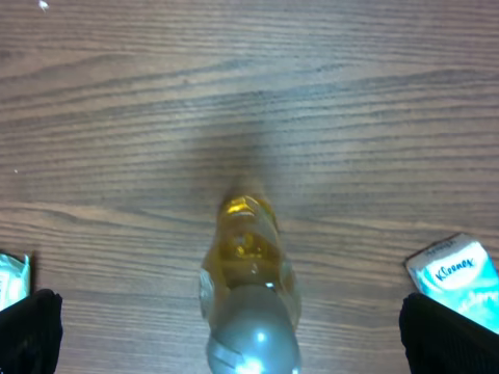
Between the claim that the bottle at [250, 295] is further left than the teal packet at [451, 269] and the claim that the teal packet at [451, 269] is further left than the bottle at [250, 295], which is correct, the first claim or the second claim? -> The first claim.
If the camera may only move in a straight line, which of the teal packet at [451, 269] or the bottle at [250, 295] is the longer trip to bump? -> The teal packet.
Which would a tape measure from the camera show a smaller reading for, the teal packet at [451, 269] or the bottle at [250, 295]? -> The bottle.
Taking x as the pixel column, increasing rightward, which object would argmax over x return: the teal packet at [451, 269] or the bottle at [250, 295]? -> The teal packet.
